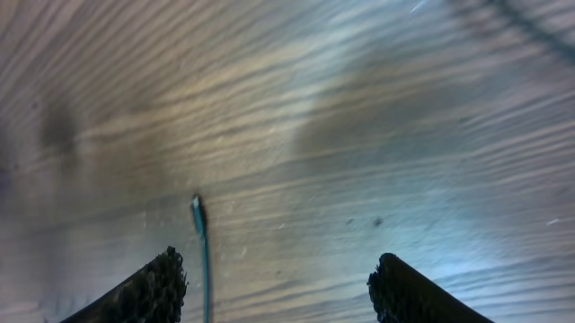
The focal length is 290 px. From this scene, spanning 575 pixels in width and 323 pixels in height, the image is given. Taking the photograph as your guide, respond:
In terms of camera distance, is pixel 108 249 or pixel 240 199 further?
pixel 108 249

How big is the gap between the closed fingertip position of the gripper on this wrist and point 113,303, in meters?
0.05

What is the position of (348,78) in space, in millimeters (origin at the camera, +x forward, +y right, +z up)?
(167, 36, 47)

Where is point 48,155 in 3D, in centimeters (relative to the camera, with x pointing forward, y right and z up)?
(27.2, -22.2, 0.4)

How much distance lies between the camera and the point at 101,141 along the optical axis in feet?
0.80

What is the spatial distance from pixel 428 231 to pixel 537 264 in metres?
0.06

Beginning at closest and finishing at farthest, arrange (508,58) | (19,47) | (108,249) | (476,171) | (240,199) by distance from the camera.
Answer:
(508,58)
(476,171)
(240,199)
(19,47)
(108,249)

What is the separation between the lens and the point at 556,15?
13.1cm

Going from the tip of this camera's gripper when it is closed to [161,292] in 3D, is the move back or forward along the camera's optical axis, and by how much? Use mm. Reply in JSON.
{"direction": "back", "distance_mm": 19}

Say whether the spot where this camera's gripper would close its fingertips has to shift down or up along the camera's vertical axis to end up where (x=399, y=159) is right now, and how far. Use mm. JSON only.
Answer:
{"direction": "up", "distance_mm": 35}

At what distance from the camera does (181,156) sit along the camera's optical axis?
0.22 meters

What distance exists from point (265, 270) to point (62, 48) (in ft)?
0.78

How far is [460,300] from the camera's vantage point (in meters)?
0.19

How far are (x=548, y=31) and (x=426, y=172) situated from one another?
85mm

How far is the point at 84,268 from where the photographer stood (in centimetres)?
31.4

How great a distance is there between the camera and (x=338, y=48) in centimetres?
16.4

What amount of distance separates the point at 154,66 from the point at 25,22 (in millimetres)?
124

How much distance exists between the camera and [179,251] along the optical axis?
0.26 meters

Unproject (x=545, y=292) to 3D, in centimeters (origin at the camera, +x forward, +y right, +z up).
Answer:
(17.1, 15.4, -7.8)

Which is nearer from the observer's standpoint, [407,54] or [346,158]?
[407,54]

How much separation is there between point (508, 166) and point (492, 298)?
0.09 m

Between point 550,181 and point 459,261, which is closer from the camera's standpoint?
point 550,181

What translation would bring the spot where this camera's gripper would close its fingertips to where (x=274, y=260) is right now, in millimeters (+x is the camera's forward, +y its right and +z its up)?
(132, -8, -43)

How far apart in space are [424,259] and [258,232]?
0.12 metres

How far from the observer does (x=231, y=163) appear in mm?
211

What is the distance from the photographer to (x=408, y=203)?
0.589 feet

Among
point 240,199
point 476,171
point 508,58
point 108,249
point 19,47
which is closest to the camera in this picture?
point 508,58
